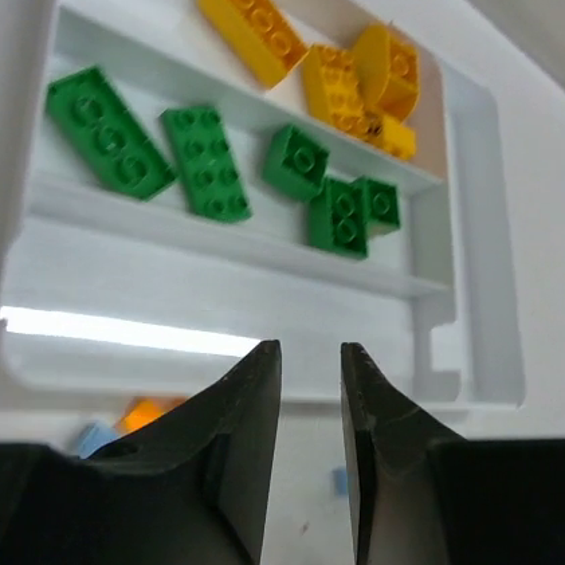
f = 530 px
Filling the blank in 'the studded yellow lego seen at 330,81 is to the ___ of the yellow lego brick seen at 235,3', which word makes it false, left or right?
Left.

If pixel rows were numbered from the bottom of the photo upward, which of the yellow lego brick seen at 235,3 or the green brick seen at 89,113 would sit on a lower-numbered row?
The green brick.

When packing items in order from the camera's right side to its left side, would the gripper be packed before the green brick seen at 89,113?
Yes.

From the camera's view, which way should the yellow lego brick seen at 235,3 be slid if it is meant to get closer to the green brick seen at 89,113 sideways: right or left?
Left.

